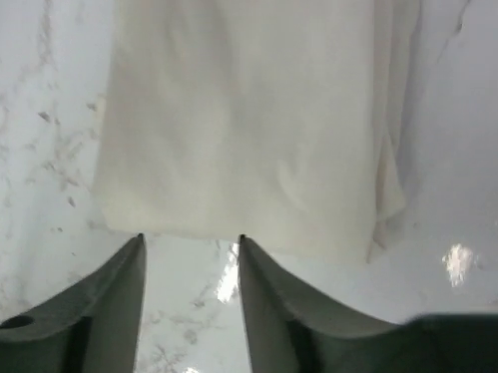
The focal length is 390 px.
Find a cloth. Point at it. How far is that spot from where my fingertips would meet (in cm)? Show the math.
Where the fingertips would meet: pixel (190, 246), depth ≈ 14.9 cm
Cloth: pixel (260, 64), depth ≈ 23.7 cm
Ahead = object depth - fingertip depth = 23.7 - 14.9 = 8.8 cm
Right of the fingertips ≈ 4.2 cm
Down from the fingertips ≈ -9.9 cm
Straight-line distance = sqrt(ahead^2 + right^2 + down^2) = sqrt(8.8^2 + 4.2^2 + (-9.9)^2) = 13.9 cm
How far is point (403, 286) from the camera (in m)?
0.24
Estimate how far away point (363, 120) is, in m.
0.22
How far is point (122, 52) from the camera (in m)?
0.29
